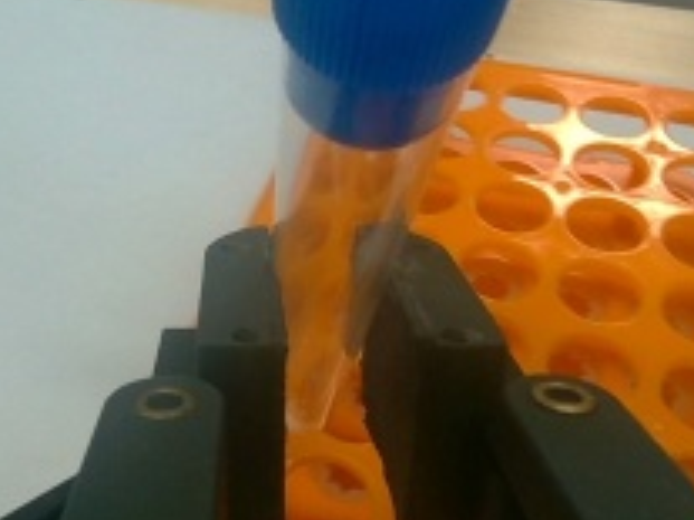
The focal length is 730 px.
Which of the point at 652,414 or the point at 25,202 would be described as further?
the point at 25,202

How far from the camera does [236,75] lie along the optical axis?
0.31 meters

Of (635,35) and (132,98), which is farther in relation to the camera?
(635,35)

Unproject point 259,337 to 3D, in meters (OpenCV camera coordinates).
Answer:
(-0.009, 0.008, 0.077)

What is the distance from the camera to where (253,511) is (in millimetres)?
82

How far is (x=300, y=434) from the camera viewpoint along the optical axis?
5.18 inches

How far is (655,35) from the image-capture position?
1.235 ft

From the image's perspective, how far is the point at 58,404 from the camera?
199mm

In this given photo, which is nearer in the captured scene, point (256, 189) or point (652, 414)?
point (652, 414)

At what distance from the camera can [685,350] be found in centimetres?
15.9

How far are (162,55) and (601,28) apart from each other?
0.709 feet

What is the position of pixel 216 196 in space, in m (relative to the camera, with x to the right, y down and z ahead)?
(-0.047, -0.023, 0.260)

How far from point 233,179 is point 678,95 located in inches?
5.69

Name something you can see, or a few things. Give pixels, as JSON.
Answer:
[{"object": "blue cap", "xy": [380, 48]}]

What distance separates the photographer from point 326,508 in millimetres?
126

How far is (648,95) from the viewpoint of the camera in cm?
22.2

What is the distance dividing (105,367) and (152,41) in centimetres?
18.0
